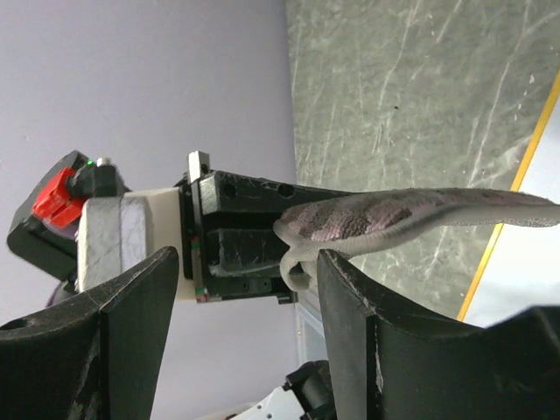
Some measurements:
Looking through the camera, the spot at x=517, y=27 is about 30.0 cm away.
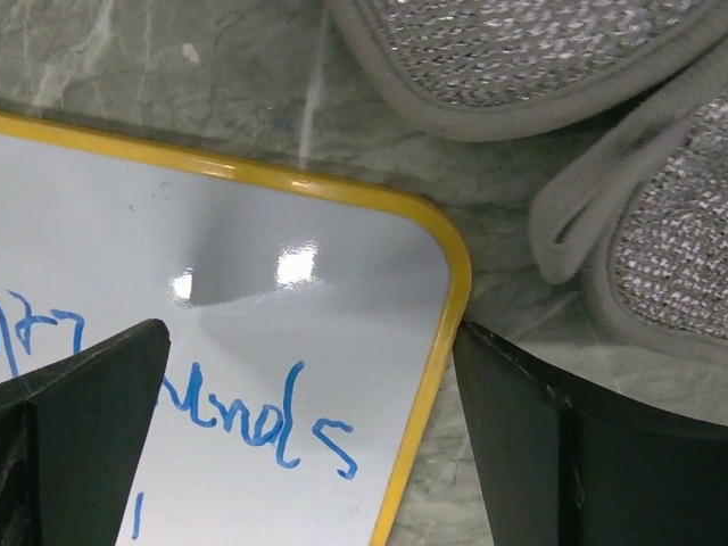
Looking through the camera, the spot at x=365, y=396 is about 16.8 cm away.
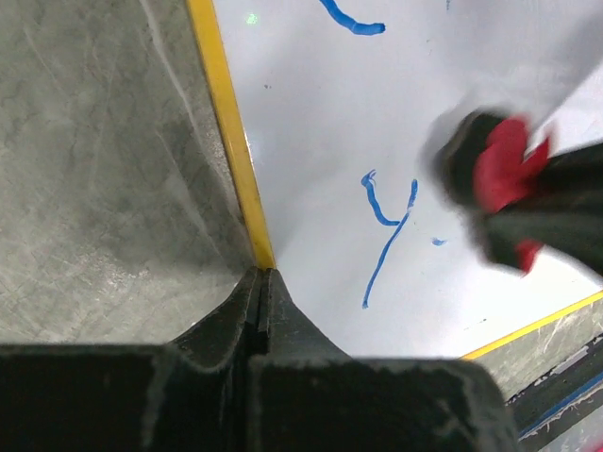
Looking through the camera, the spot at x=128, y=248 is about 13.0 cm away.
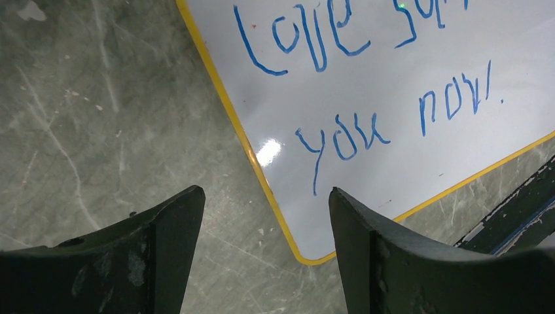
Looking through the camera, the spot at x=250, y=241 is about 26.1 cm away.
